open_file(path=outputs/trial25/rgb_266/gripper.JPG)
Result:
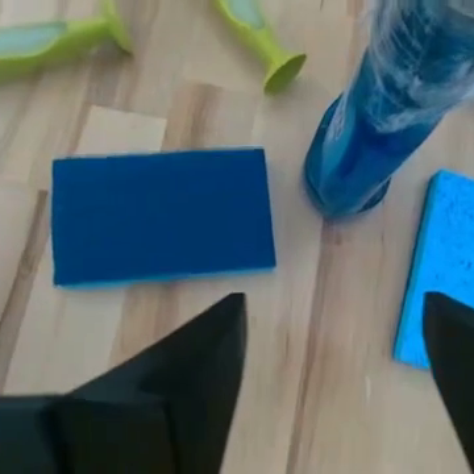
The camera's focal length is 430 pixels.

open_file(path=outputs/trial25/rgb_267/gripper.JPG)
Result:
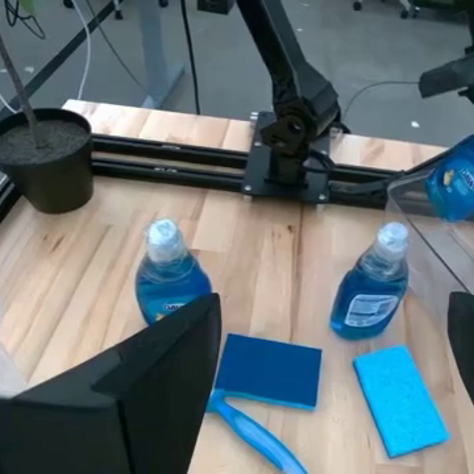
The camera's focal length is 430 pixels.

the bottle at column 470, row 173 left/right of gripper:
right
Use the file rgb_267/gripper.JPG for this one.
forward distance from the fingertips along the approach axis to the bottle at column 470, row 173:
0.357 m
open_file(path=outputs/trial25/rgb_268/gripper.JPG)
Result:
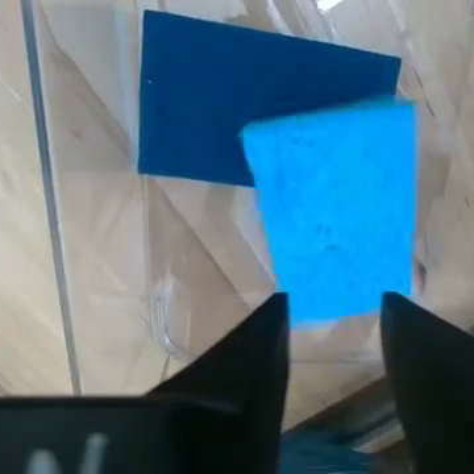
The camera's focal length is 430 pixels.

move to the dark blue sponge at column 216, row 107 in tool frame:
left by 0.045 m / up by 0.047 m / forward by 0.088 m
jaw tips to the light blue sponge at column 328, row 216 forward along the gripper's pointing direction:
0.074 m
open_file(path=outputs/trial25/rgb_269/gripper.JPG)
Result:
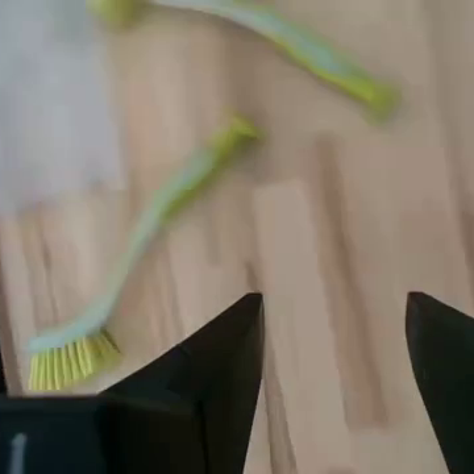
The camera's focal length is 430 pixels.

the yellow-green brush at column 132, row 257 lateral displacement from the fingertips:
left by 0.134 m
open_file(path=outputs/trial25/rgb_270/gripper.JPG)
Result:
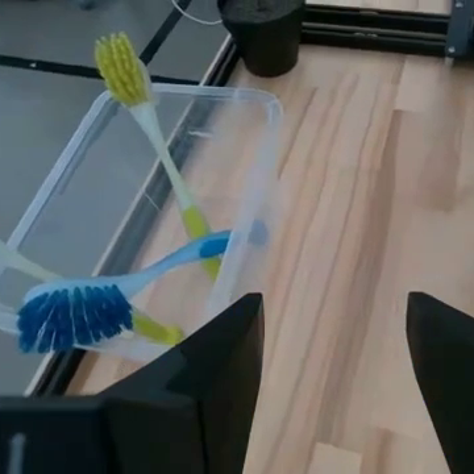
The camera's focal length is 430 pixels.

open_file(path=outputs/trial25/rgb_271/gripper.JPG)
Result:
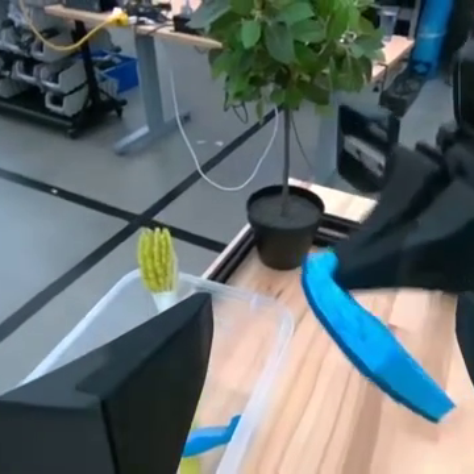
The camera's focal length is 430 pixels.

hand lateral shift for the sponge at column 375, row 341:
right by 0.017 m
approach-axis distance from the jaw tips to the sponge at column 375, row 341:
0.036 m
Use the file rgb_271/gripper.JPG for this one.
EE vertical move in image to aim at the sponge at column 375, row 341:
down
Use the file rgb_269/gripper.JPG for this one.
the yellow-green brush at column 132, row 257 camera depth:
0.313 m
